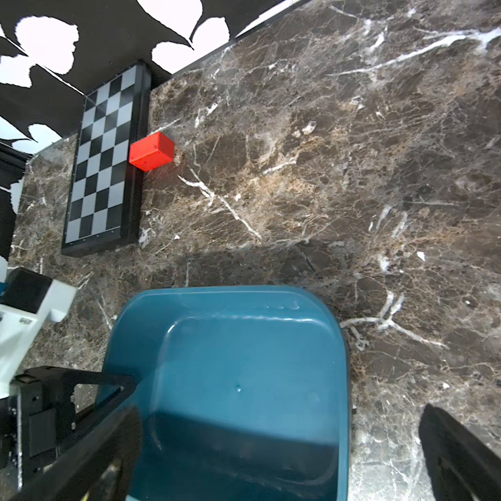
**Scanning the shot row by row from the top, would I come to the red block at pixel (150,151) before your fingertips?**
Yes.

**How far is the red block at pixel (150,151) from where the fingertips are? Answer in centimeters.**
The red block at pixel (150,151) is 39.0 centimeters away.

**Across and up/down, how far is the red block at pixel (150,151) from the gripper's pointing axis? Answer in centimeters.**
To center the red block at pixel (150,151) on the tool axis, the gripper moves 18.0 centimeters to the left and 3.6 centimeters up.

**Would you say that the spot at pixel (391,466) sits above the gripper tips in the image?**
No.

